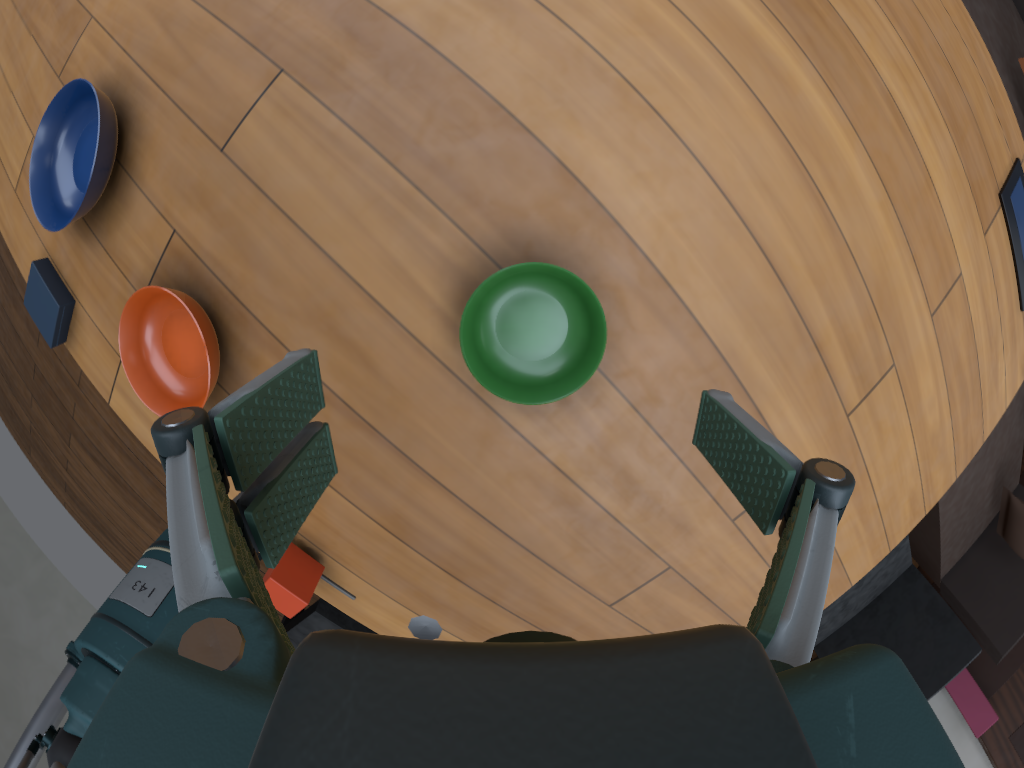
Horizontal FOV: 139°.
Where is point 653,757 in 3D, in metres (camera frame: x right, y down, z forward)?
(0.007, 0.019, 0.014)

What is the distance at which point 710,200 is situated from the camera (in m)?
0.29

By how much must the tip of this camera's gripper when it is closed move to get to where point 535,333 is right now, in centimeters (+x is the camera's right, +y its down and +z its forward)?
(1.8, -5.4, 15.3)

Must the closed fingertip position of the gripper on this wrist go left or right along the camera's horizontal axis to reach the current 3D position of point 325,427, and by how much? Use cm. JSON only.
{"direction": "left", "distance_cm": 8.3}

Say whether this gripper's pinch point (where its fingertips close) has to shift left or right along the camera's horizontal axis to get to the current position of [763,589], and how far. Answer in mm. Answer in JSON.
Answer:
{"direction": "right", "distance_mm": 64}

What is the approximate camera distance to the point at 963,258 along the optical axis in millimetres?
293

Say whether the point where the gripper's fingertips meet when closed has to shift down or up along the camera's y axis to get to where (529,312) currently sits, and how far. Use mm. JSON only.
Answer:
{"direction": "up", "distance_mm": 69}

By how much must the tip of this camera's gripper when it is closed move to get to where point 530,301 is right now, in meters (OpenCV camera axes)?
(0.014, -0.077, 0.144)

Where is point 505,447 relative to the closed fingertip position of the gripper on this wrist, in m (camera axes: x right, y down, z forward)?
(-0.006, 0.043, 0.198)

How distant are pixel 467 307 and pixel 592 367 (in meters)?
0.10

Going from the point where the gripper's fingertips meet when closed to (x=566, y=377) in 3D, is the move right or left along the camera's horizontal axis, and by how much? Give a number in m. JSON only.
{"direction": "right", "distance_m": 0.042}

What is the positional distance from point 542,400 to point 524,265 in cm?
10.1

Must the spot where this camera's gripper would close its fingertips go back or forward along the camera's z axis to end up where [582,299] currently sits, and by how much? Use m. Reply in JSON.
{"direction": "forward", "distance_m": 0.132}

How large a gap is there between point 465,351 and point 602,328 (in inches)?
3.94

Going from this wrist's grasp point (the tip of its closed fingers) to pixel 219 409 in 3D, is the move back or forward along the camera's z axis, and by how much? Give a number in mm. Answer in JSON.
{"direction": "back", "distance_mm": 66}

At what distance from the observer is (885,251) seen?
0.30 m

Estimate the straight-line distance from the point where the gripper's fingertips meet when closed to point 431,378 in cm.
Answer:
18.8

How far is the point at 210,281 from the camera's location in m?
0.31

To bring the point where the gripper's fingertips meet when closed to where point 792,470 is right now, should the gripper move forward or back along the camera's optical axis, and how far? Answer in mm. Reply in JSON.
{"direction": "back", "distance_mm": 66}

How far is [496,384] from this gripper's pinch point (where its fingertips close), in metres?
0.14
